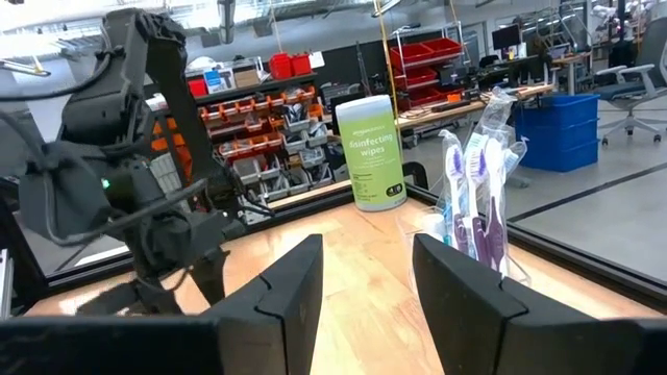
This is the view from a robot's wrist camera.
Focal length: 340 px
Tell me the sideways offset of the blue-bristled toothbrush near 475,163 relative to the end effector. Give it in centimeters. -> About 10.4 centimeters to the right, I think.
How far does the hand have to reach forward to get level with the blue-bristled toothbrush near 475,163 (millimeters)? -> 169 millimeters more.
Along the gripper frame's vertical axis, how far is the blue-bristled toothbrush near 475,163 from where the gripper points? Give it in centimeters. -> The gripper should go 2.1 centimeters down.
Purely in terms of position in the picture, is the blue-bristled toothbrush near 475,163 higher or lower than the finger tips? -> The blue-bristled toothbrush near 475,163 is higher in the picture.
